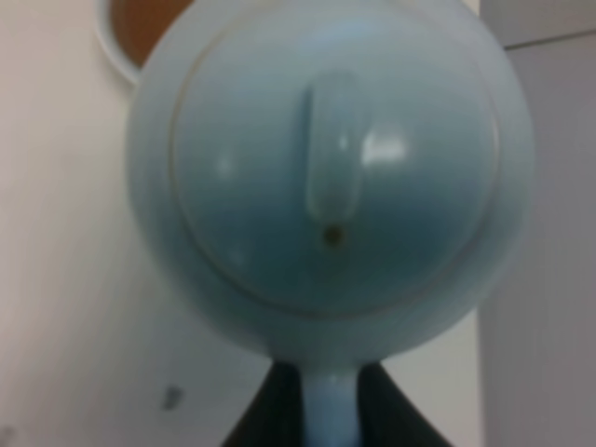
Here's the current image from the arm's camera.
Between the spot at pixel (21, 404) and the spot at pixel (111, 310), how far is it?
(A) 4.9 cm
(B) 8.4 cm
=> A
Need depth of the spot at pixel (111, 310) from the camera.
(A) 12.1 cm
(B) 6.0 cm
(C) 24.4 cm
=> C
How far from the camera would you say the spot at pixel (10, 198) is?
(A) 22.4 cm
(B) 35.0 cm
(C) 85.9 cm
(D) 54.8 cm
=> A
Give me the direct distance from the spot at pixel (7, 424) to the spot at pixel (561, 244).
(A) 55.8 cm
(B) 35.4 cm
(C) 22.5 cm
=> B
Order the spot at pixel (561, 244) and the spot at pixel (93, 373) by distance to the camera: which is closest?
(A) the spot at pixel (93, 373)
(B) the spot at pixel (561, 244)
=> A
